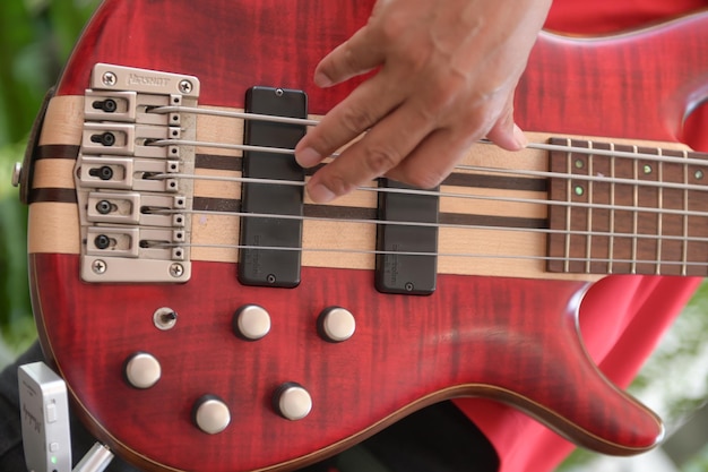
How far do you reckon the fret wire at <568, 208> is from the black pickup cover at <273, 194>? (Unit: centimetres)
16.4 cm
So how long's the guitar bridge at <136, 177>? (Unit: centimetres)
10.0 cm
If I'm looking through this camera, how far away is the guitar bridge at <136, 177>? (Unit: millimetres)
546 mm
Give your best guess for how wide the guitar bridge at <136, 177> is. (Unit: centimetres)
5.6 cm
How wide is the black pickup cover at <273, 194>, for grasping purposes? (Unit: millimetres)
29 mm
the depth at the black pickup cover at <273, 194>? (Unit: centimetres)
56.8 cm
